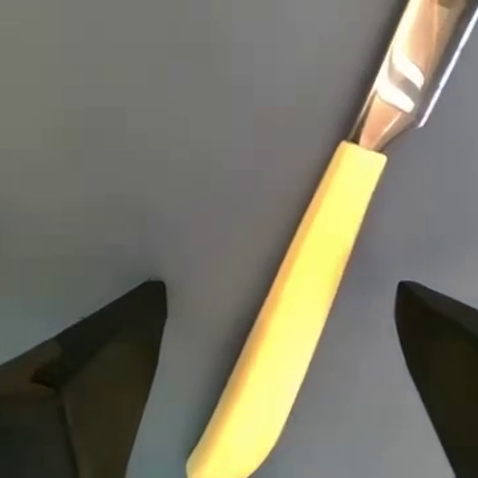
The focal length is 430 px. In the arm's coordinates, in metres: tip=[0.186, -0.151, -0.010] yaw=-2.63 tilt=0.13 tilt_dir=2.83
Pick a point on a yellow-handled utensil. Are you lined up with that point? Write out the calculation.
Yellow-handled utensil: at (298, 295)
Going straight down, the gripper lands at: (276, 312)
Error right in the picture ≈ 0.003 m
Error up in the picture ≈ 0.011 m
Picture right, in the arm's axes = (cos(yaw), sin(yaw)) = (cos(-2.63), sin(-2.63)) = (-0.872, -0.490)
Picture up, in the arm's axes = (-sin(yaw), cos(yaw)) = (0.490, -0.872)
Move = error right × picture right + error up × picture up = 0.003 × (-0.872, -0.490) + 0.011 × (0.490, -0.872) = (0.003, -0.011) m
New position = tip + move = (0.186, -0.151) + (0.003, -0.011) = (0.189, -0.162) m
Length of the move = √(0.003² + (-0.011)²) = 0.011 m
Lined up (within 0.02 m)? 0.011 < 0.02, so yes
